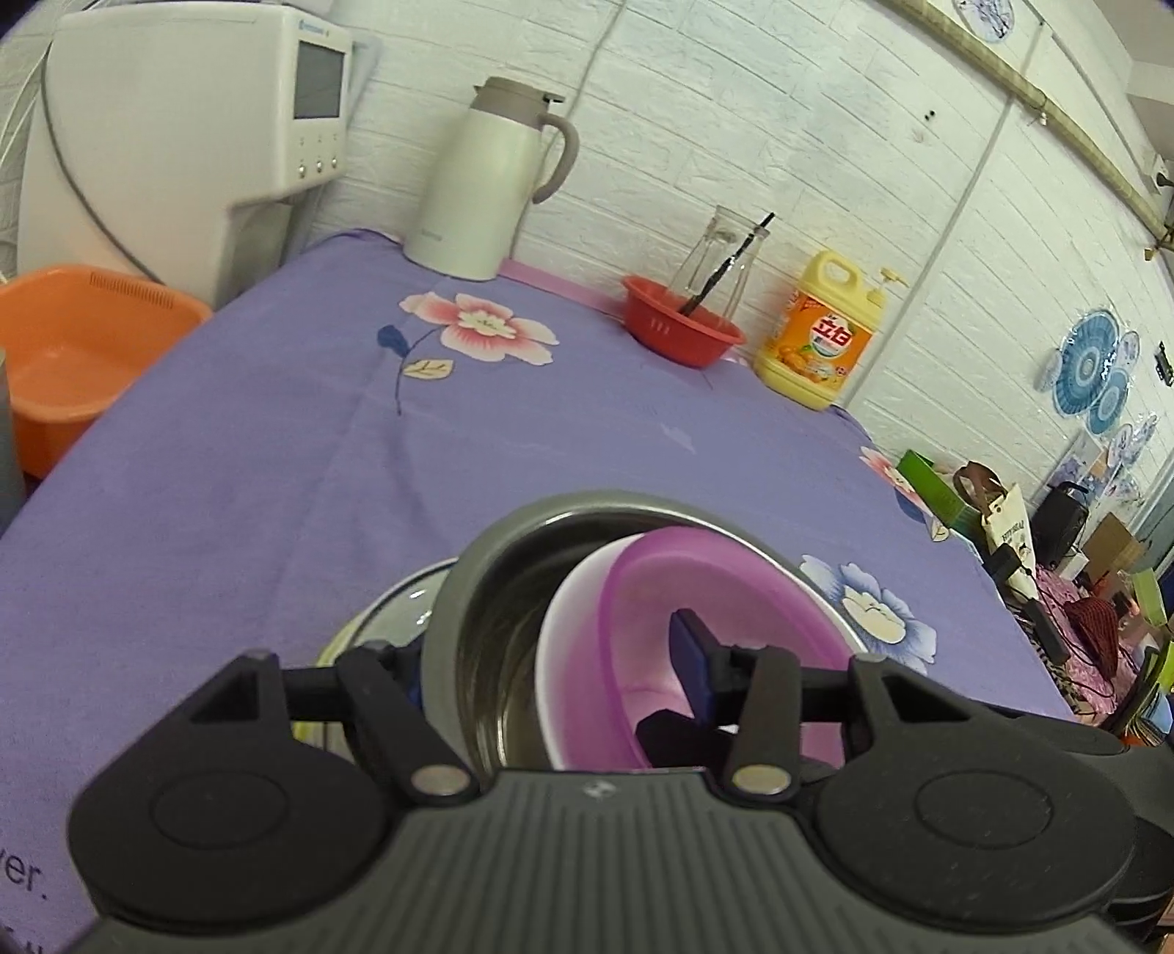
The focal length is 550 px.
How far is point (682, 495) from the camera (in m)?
0.409
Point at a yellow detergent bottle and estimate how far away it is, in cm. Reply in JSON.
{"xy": [829, 326], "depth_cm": 75.2}
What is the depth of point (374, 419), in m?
0.318
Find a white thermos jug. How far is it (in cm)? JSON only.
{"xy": [478, 194], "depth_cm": 56.5}
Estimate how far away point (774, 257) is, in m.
0.793
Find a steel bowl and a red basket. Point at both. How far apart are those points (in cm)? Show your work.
Steel bowl: at (569, 528), depth ≈ 16.1 cm
Red basket: at (698, 339), depth ≈ 66.1 cm
Gap across the image ≈ 23.4 cm
Depth gap = 66.1 − 16.1 = 50.0 cm
Straight-line distance = √(gap across the image² + depth gap²) = √(23.4² + 50.0²) = 55.2 cm
